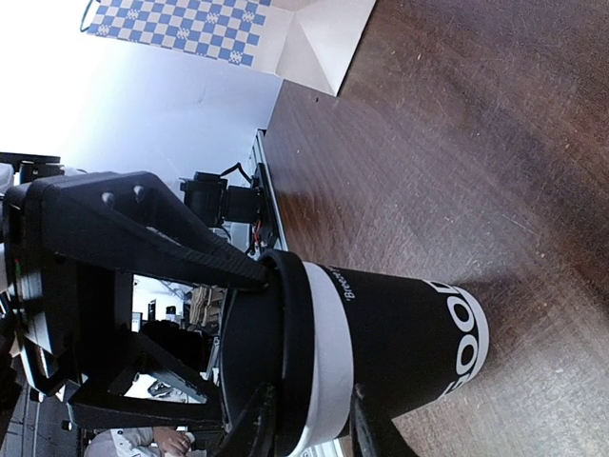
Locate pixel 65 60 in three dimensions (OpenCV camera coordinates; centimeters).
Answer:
(-48.3, -32.8, 45.2)

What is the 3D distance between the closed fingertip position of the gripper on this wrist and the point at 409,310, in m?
0.052

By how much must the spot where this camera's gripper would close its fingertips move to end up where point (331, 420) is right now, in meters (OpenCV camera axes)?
(0.006, 0.010, 0.002)

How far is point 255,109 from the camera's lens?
25.60 inches

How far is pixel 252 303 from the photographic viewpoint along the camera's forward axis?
0.340ft

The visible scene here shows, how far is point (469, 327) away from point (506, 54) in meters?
0.151

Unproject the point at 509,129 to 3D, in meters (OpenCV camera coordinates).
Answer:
(0.107, -0.051, 0.145)

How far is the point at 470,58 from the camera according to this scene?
16.9cm

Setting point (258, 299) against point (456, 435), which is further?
point (456, 435)

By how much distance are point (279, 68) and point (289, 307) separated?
0.927 feet

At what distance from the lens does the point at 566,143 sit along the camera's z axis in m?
0.113

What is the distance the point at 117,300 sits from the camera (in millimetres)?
140

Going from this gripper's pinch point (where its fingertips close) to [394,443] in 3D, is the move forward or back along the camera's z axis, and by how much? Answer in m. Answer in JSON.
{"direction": "back", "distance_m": 0.033}

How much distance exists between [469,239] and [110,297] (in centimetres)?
19.3

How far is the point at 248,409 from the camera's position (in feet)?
0.245

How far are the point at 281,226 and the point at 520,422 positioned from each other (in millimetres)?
403

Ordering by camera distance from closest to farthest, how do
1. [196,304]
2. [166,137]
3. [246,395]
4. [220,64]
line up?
[246,395] < [220,64] < [166,137] < [196,304]

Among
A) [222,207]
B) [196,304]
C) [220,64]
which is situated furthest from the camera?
[196,304]

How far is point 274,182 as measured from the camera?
1.756ft

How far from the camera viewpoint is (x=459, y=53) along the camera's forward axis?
178 mm

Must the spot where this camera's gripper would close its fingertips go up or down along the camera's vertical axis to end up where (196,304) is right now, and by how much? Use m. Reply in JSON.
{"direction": "down", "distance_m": 0.163}

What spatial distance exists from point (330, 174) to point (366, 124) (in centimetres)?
7.7

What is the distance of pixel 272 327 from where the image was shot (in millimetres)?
97

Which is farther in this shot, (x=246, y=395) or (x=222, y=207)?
(x=222, y=207)

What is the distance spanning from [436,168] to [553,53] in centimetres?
10.5

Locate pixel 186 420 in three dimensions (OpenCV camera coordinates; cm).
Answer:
(-5.3, 8.4, 11.6)

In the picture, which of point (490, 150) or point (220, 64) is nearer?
point (490, 150)
